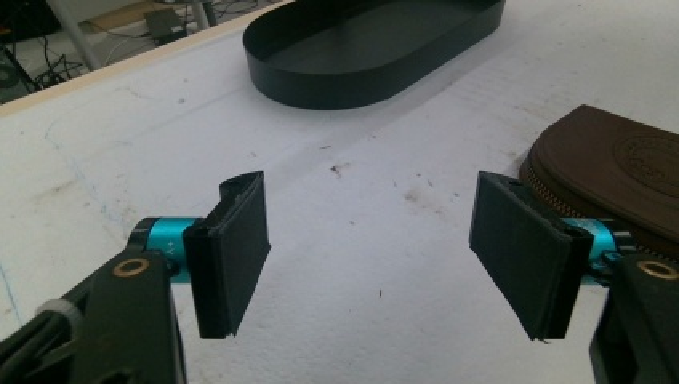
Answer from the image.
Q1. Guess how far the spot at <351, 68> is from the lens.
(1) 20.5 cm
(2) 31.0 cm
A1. 2

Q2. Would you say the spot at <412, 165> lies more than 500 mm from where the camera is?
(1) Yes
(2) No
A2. 2

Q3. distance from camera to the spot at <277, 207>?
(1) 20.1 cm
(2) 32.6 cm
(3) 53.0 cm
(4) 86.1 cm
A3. 1

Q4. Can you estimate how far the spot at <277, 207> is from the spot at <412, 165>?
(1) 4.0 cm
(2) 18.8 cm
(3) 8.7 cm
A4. 3

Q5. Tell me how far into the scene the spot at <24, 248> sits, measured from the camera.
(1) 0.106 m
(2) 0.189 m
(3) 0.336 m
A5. 2

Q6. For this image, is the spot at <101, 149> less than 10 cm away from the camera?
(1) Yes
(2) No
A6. 2

